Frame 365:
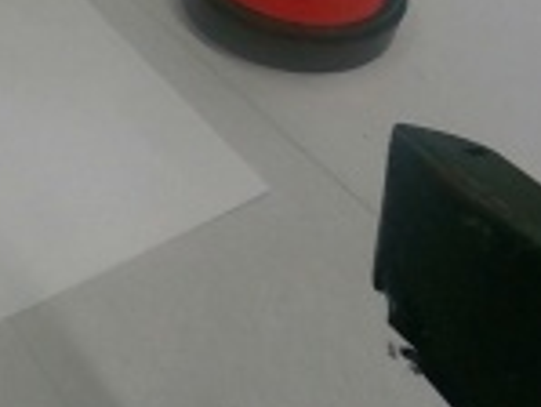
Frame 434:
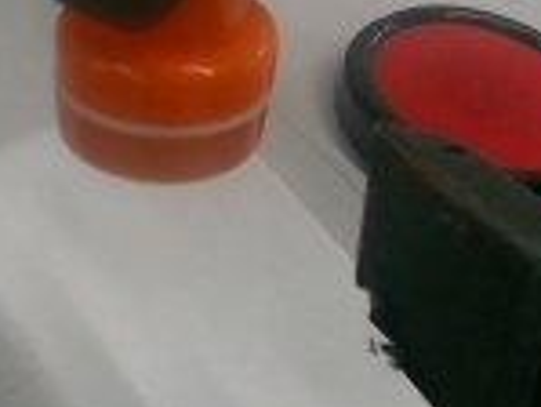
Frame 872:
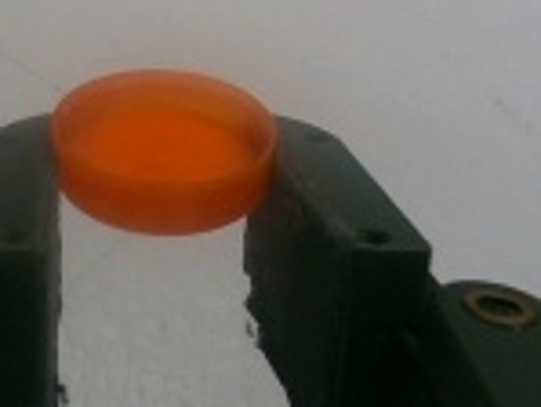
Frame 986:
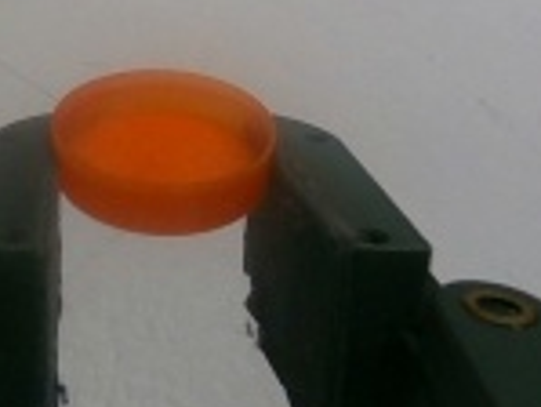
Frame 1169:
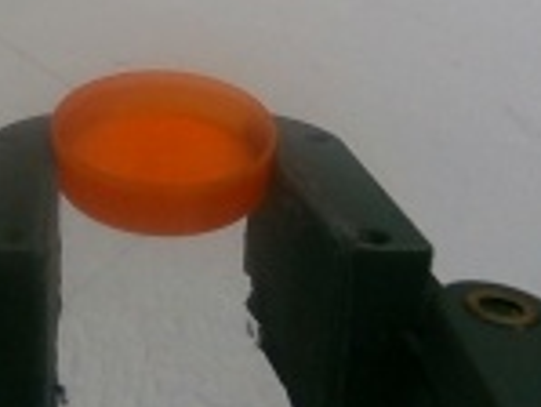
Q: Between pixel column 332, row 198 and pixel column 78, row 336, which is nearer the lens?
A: Pixel column 332, row 198.
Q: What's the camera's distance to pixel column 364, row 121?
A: 0.231 m.
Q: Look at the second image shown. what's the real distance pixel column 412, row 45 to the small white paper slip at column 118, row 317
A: 0.113 m.
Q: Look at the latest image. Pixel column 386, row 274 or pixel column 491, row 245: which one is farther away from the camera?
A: Pixel column 491, row 245.
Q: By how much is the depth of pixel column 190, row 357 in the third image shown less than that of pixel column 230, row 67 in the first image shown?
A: 0.067 m.
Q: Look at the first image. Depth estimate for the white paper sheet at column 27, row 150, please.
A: 0.194 m.
